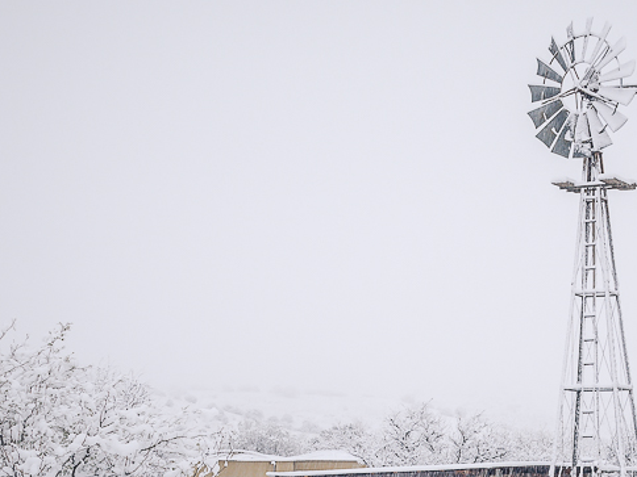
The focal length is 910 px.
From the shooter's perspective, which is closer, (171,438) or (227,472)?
(171,438)

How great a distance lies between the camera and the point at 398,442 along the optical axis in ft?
172

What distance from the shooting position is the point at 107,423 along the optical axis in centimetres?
870

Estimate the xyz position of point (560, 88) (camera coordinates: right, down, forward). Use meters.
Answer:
(5.73, -3.59, 21.25)

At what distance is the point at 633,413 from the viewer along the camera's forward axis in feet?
63.0

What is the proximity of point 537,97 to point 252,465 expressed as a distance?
91.5ft

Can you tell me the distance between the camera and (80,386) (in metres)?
8.96

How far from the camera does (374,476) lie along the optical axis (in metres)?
26.9

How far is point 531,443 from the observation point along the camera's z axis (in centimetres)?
6177

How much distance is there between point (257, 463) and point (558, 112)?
2788 centimetres

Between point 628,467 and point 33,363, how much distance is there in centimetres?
1375

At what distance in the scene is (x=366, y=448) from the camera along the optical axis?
63.2 meters

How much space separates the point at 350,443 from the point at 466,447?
1830 centimetres

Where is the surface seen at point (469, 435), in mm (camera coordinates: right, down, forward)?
(8598, 11307, 50756)

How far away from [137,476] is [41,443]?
0.89 meters

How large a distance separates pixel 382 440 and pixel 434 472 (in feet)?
104

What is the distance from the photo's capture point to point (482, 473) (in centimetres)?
2427

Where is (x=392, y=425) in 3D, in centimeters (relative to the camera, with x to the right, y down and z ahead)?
(446, 1125, 5398)

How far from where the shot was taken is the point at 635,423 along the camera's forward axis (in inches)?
749

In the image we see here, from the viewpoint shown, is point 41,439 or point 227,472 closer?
point 41,439

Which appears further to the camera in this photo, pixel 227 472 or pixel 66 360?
pixel 227 472
